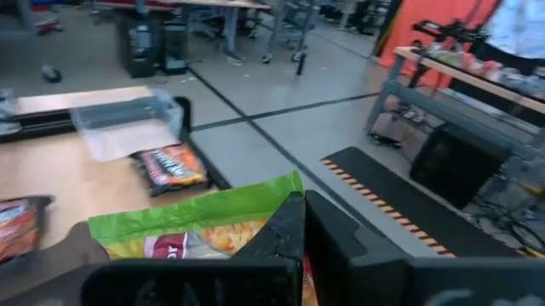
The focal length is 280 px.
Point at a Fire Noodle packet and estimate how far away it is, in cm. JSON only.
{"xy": [173, 170], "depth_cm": 52.3}
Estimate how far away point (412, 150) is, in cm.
256.4
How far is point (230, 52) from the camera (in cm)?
370.6
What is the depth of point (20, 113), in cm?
59.9
